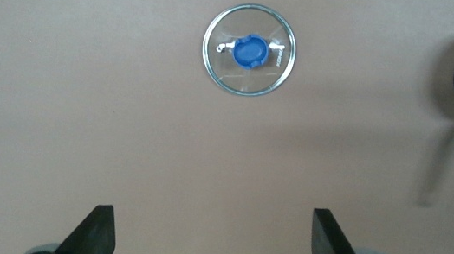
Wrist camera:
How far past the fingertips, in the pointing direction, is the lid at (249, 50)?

That'd be 42.5 centimetres.

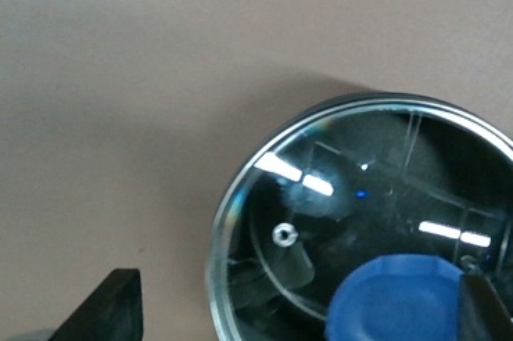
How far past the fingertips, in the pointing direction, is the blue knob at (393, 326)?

That'd be 4.0 centimetres.

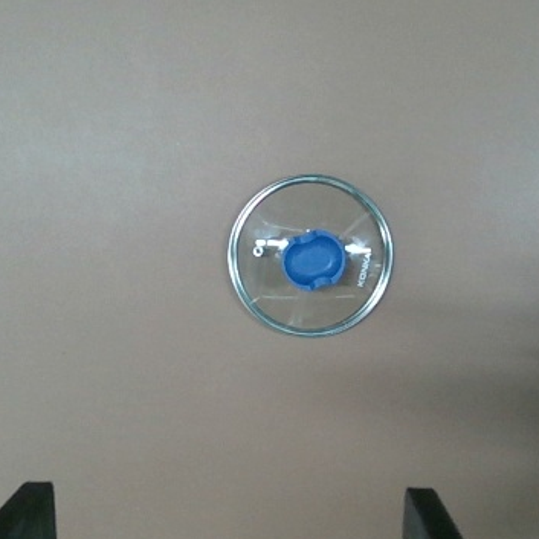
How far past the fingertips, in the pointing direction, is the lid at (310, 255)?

That'd be 42.0 centimetres.

